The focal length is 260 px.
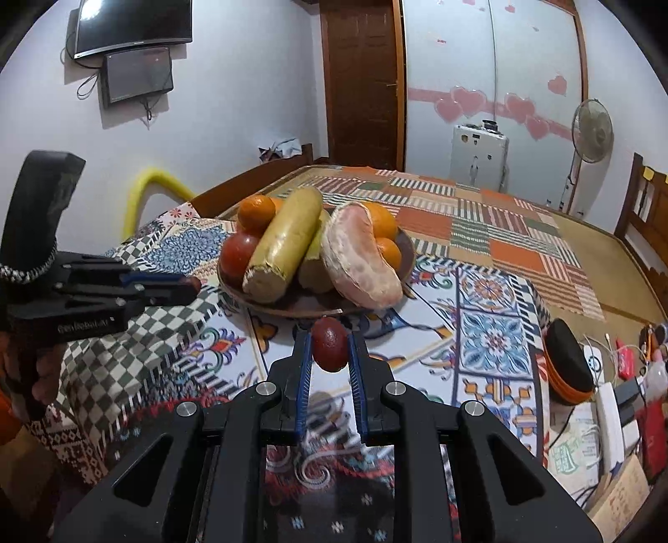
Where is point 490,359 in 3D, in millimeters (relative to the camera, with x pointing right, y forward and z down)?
(125, 160, 62)

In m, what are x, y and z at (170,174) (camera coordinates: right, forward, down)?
(-0.872, 1.178, -0.576)

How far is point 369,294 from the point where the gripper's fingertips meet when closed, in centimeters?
5.4

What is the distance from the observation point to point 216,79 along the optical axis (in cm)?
119.7

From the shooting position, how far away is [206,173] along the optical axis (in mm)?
1425

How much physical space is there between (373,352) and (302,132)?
8.567 ft

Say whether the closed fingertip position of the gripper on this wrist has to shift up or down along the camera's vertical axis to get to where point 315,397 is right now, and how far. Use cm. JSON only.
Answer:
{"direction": "down", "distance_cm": 4.0}

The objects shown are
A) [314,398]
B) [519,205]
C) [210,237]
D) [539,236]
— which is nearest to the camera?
[314,398]

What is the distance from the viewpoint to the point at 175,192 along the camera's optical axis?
1241mm

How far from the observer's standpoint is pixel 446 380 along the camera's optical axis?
0.154m

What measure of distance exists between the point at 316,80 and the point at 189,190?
1.979 meters

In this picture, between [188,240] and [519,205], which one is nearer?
[188,240]

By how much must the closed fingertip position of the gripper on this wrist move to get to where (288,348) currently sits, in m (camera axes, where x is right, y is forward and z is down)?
(-0.029, 0.056, 0.016)

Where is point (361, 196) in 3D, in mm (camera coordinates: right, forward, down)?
(132, 931, -301)

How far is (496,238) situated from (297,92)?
7.472ft

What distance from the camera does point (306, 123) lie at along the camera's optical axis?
2.318 meters

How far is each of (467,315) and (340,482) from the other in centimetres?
16.7

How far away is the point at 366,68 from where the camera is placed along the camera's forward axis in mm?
1939

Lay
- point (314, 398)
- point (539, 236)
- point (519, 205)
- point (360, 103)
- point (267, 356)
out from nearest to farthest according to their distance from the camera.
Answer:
1. point (314, 398)
2. point (267, 356)
3. point (539, 236)
4. point (519, 205)
5. point (360, 103)

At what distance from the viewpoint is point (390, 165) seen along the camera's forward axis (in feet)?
8.140

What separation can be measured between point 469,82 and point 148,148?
6.985 ft

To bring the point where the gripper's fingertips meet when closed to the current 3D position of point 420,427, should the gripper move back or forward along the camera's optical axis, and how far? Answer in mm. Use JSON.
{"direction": "back", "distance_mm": 71}

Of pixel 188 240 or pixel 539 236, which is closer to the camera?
pixel 188 240

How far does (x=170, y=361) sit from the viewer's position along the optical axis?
173 mm

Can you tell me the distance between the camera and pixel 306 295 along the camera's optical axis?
0.216m

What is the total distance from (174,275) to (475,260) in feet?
2.100

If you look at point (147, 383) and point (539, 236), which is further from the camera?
point (539, 236)
